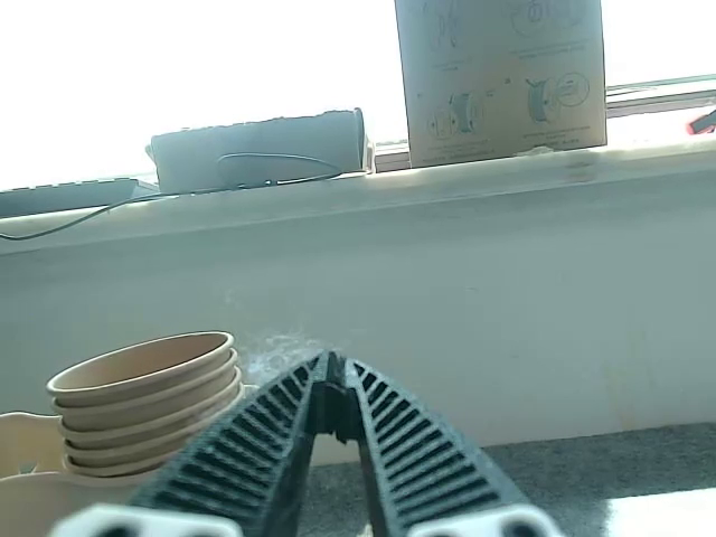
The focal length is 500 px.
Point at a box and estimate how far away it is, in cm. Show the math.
Position in the image: (500, 78)
Opposite edges: (404, 84), (604, 70)
Span in pixels = sqrt((604 - 404)^2 + (84 - 70)^2) = 200 px
Actual span: about 18.0 cm
Depth = focal length * actual span / span in pixels = 500 * 18.0 / 200 = 45.0 cm
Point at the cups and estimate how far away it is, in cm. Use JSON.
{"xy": [151, 392], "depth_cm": 18.6}
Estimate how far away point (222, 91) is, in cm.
82.0
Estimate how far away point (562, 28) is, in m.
0.452
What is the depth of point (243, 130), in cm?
44.7
